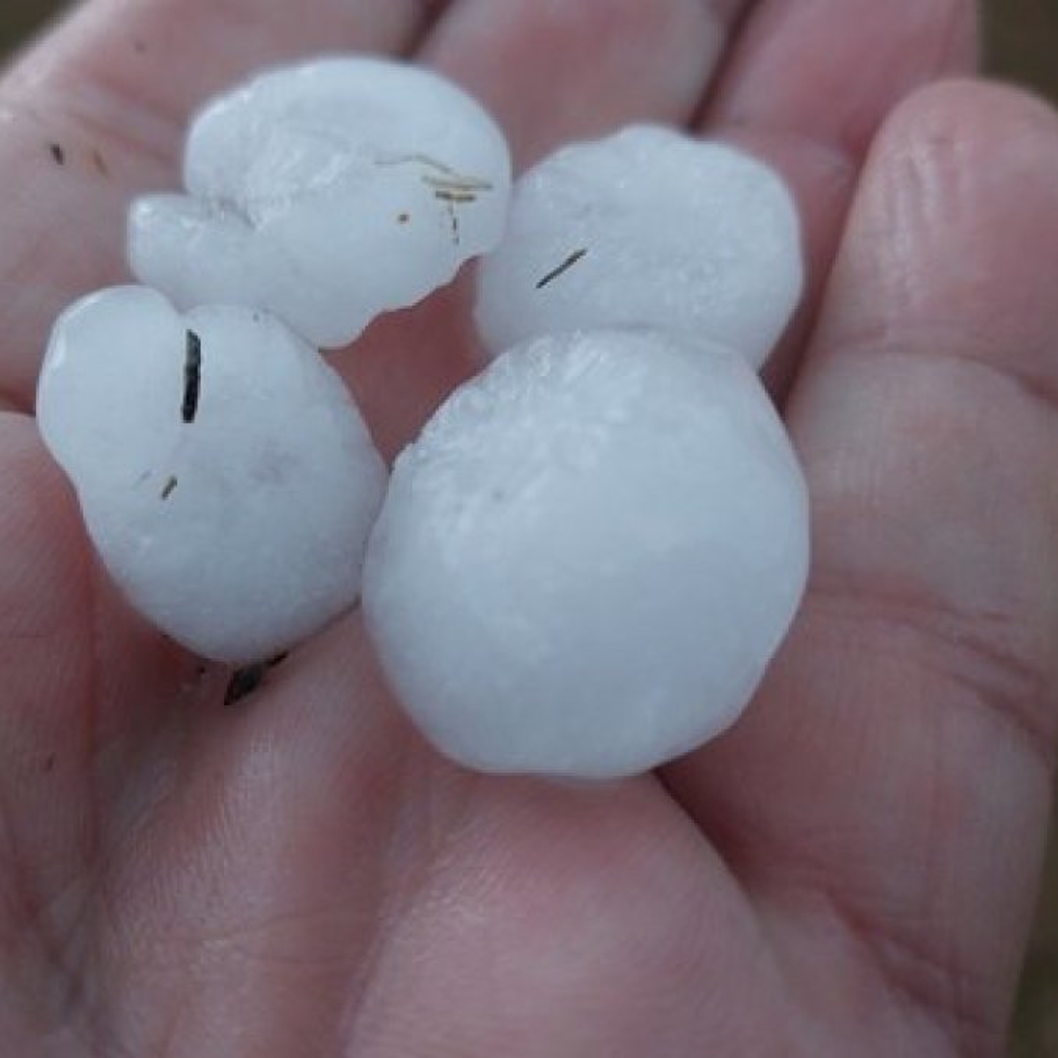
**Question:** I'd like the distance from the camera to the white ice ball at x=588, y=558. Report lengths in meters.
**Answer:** Depth: 0.179m.

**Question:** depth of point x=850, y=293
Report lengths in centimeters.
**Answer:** The depth is 21.3cm.

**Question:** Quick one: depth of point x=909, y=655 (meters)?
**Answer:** Roughly 0.192m from the viewpoint.

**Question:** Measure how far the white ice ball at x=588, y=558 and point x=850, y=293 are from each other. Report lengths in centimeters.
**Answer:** They're about 4.3cm apart.

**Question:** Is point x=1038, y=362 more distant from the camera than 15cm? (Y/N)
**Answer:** Y

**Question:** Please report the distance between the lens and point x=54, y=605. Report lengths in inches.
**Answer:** Depth: 7.5in.

